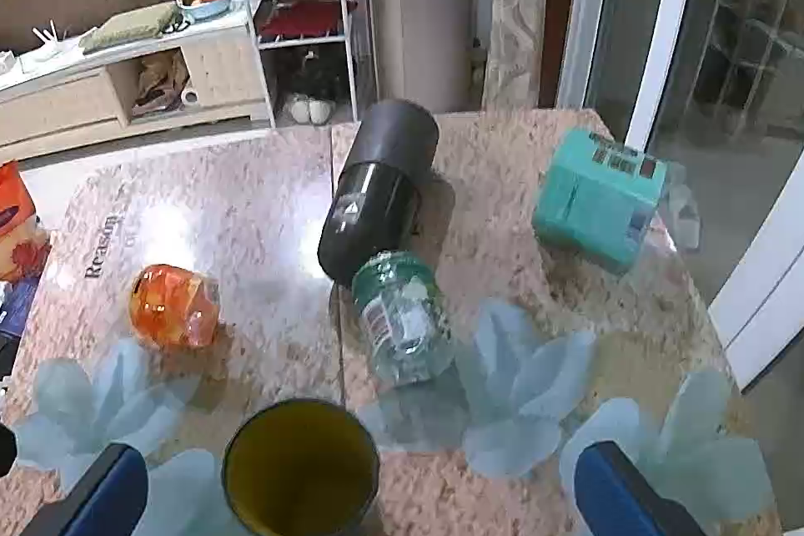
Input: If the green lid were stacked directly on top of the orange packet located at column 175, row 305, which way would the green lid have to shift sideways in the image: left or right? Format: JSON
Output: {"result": "left"}
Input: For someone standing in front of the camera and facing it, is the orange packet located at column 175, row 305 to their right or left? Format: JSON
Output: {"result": "right"}
